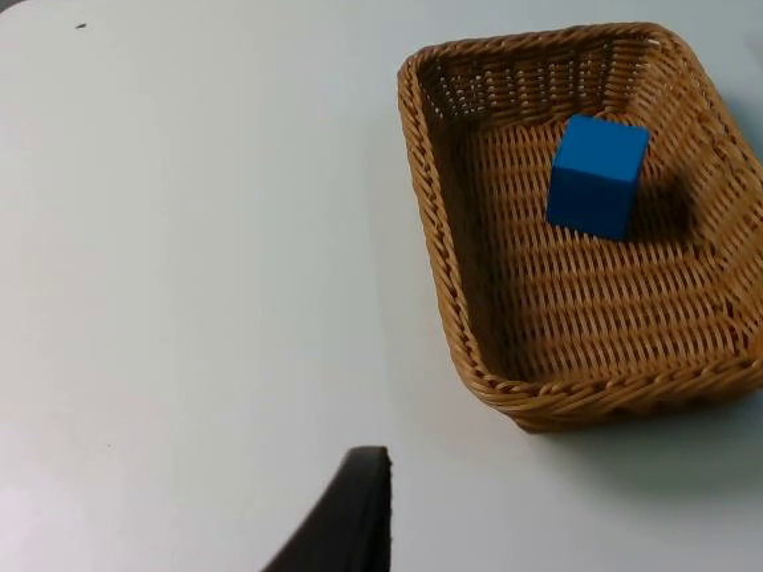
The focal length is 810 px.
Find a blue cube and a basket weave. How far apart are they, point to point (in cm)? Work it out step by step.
Blue cube: pixel (600, 154), depth ≈ 48.4 cm
Basket weave: pixel (576, 329), depth ≈ 46.5 cm
Gap across the image ≈ 10.4 cm
Depth gap = 48.4 − 46.5 = 1.9 cm
Total distance = √(gap across the image² + depth gap²) = √(10.4² + 1.9²) = 10.6 cm
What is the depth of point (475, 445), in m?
0.433
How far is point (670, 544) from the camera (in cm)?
39.6
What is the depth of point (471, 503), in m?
0.412
